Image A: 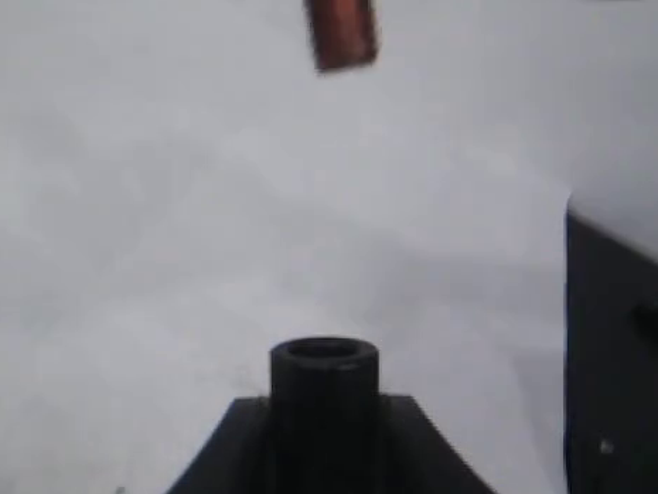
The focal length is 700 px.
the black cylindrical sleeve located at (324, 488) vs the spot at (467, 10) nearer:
black cylindrical sleeve located at (324, 488)
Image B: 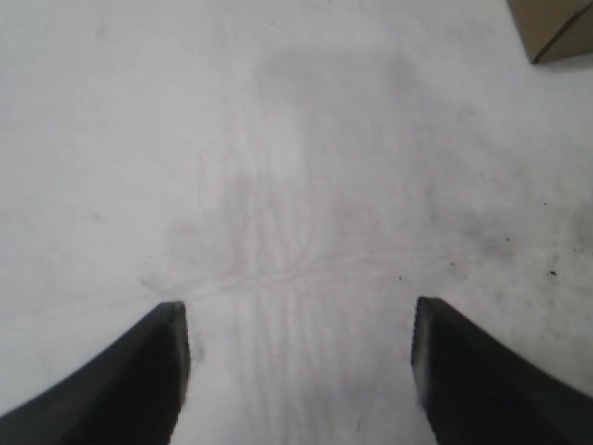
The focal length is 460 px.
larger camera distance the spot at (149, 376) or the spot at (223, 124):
spot at (223, 124)
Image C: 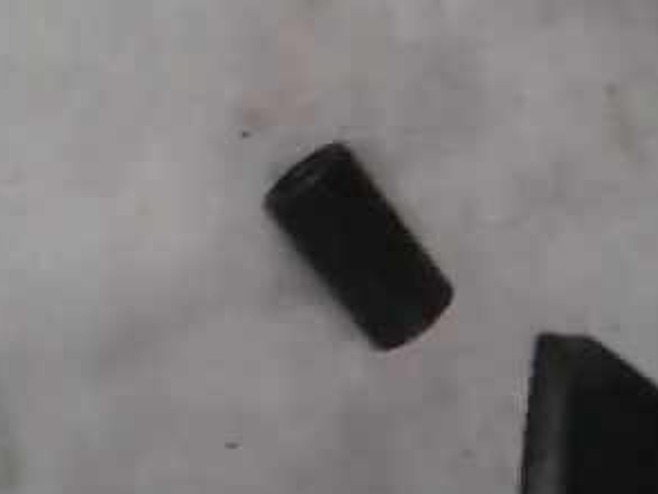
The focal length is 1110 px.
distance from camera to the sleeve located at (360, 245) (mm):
190
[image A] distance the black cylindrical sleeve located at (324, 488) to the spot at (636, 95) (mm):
553
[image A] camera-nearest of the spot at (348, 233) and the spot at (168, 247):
spot at (168, 247)
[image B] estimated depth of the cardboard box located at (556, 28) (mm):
231
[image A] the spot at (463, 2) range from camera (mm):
565
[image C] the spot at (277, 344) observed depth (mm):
196
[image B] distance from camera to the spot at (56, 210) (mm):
239
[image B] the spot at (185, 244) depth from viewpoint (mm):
235
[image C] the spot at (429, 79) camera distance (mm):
205
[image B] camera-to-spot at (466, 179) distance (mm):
242
